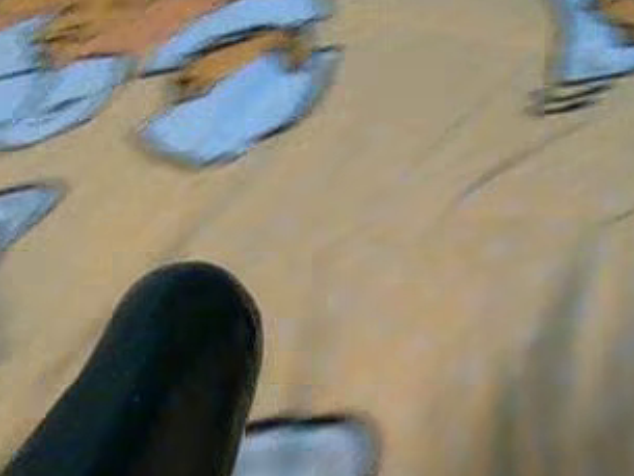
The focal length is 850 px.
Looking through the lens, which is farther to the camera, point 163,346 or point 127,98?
point 127,98

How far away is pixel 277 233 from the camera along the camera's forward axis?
42.1cm

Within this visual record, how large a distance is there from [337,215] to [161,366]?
1.110 feet

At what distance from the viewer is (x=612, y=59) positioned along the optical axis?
1.518 feet

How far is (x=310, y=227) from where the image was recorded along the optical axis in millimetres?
416

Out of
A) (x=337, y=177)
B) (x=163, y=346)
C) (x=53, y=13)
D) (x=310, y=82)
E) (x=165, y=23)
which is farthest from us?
(x=53, y=13)

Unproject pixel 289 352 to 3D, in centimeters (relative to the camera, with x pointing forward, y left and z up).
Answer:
(36.1, 1.1, -4.9)

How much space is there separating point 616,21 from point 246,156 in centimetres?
23.6

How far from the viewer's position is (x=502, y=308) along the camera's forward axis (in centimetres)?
34.5

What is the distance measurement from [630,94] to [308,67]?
210mm

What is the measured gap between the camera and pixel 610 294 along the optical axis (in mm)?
343

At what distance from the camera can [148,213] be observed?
468mm

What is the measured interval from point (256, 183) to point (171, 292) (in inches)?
14.37

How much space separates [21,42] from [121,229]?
0.376 meters

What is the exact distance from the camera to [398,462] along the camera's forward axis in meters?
0.322

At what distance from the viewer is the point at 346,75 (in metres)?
0.528

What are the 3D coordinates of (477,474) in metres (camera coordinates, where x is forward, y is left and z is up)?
(0.318, -0.062, -0.092)

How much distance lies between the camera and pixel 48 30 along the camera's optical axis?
0.782m

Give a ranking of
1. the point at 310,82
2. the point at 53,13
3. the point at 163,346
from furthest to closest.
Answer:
the point at 53,13
the point at 310,82
the point at 163,346

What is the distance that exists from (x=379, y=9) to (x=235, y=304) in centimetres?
52.7

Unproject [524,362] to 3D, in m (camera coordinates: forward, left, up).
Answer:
(0.330, -0.084, -0.051)

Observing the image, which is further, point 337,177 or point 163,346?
point 337,177

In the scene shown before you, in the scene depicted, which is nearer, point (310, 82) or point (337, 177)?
point (337, 177)
